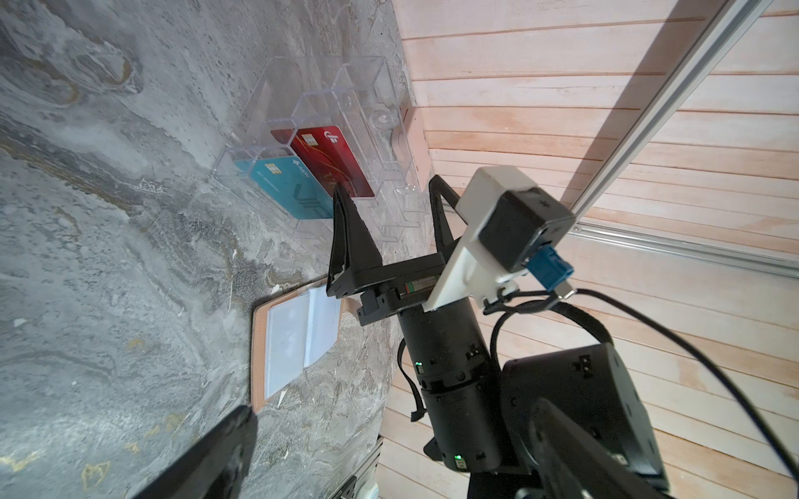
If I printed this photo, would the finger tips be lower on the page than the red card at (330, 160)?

yes

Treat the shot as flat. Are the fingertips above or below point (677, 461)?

above

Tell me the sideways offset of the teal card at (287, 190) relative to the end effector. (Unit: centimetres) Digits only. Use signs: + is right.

-8.9

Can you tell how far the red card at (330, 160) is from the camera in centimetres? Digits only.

21.8

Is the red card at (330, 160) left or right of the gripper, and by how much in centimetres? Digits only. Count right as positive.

-4.8

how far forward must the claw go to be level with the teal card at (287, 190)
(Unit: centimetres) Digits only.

17.3

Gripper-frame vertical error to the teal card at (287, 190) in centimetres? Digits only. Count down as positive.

-2.7

